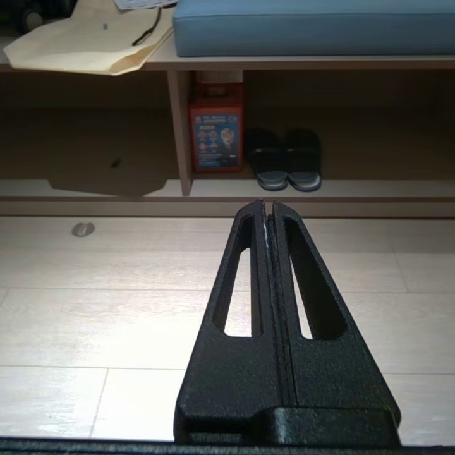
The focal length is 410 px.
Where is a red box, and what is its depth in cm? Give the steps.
Pixel: (217, 105)
Opposite edges: (216, 84), (216, 171)
Size in pixels = 171 - 84 = 87 px
Actual size ~ 23.0 cm
Depth = focal length * actual size / size in pixels = 410 * 23.0 / 87 = 108.4 cm
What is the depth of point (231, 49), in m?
0.835
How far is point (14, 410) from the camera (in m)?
0.743
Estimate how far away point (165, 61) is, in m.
0.832
